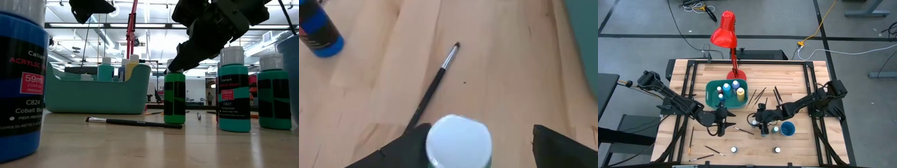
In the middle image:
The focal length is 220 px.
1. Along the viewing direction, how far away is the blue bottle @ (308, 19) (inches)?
7.9 inches
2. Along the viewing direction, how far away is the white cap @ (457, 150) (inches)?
3.4 inches
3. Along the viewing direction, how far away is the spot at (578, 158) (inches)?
2.6 inches
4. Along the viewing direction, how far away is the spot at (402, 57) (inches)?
9.3 inches
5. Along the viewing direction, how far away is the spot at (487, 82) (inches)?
8.5 inches
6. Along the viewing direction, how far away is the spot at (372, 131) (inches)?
7.7 inches
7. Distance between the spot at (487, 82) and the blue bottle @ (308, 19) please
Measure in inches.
6.7 inches
